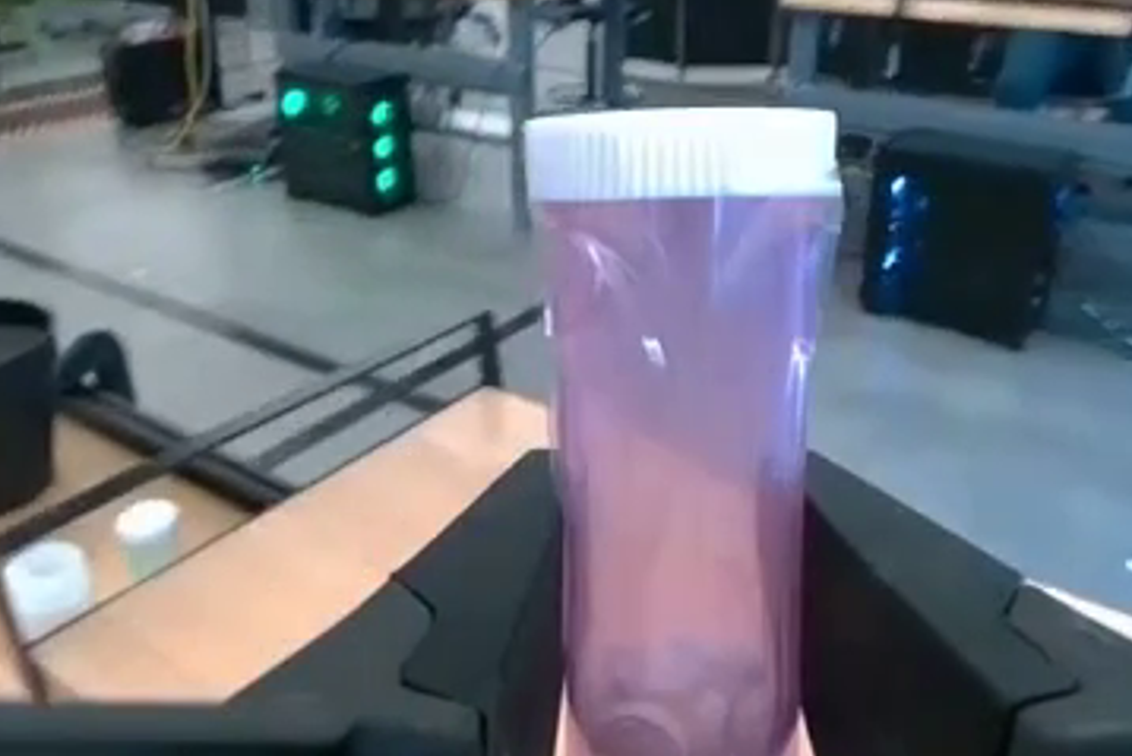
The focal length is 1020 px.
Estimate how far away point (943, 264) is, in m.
2.760
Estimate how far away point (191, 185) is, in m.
4.268
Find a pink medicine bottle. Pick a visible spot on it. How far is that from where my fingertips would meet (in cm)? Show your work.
Where the fingertips would meet: at (662, 513), depth ≈ 10.9 cm
Pink medicine bottle: at (681, 491), depth ≈ 8.5 cm
Forward = object depth - fingertip depth = 8.5 - 10.9 = -2.4 cm
Right of the fingertips ≈ -0.1 cm
Down from the fingertips ≈ -0.6 cm
Distance = √(forward² + right² + down²) = √((-2.4)² + (-0.1)² + (-0.6)²) = 2.5 cm
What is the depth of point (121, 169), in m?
4.496
